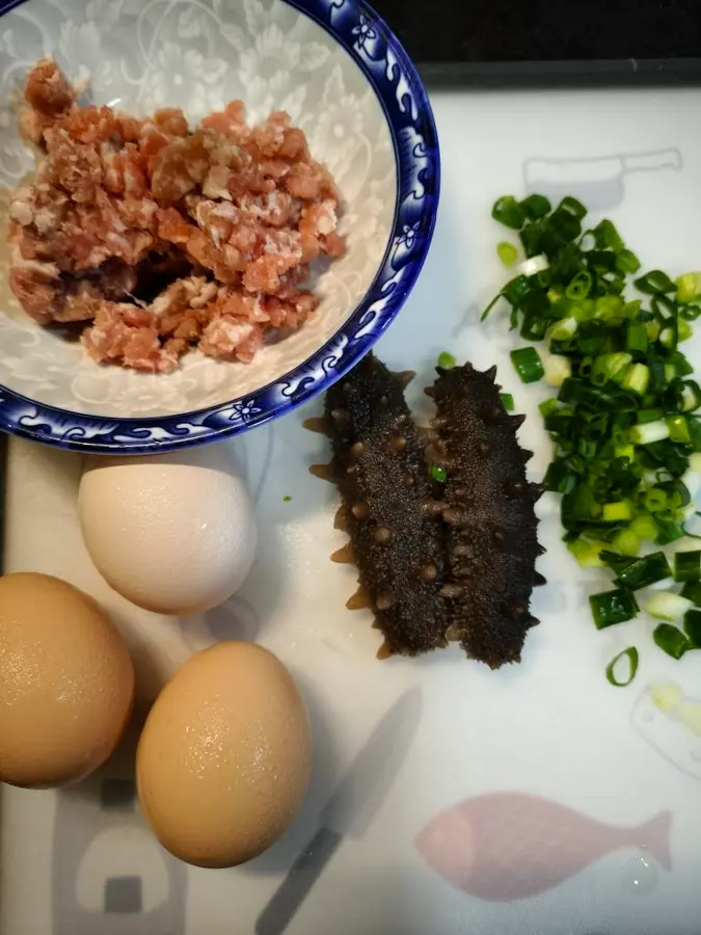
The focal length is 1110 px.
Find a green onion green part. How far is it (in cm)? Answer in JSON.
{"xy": [645, 571], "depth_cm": 31.2}
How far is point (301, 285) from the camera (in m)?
0.282
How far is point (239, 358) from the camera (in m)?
0.273
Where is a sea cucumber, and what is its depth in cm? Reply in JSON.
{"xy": [435, 523], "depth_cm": 30.0}
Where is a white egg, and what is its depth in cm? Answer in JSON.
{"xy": [169, 528], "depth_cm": 26.6}
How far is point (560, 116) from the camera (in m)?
0.341
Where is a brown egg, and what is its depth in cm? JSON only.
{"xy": [223, 756], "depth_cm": 26.4}
